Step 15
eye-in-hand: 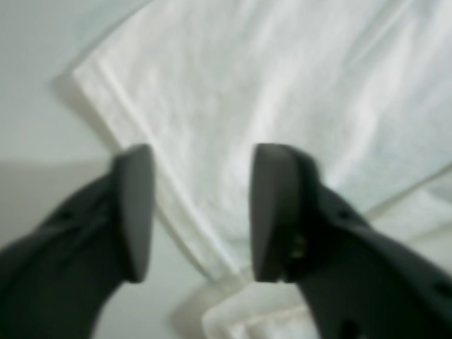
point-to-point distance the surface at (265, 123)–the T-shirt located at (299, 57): 4 cm
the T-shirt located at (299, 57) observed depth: 16 cm
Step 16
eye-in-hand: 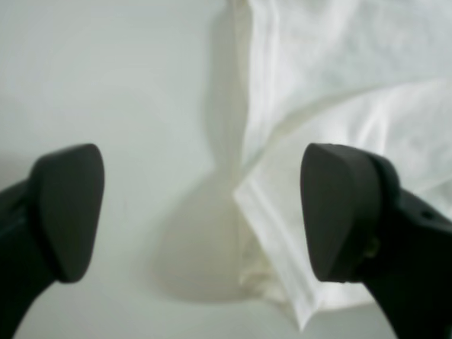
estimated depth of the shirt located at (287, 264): 22 cm
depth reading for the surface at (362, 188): 7 cm
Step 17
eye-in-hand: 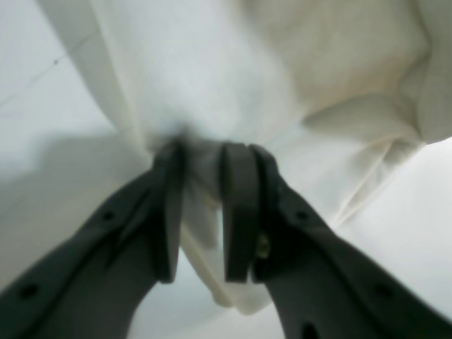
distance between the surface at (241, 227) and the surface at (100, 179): 5 cm
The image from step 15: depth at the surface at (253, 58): 16 cm
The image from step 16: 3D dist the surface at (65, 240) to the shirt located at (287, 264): 17 cm
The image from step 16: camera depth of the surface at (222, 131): 22 cm
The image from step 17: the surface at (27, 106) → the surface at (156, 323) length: 9 cm
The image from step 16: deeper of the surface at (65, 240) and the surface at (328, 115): The surface at (328, 115)
